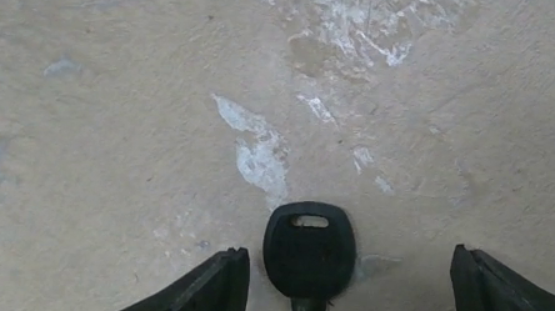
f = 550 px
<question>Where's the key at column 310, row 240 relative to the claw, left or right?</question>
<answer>Left</answer>
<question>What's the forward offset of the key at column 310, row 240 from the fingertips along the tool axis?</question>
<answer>0.006 m</answer>
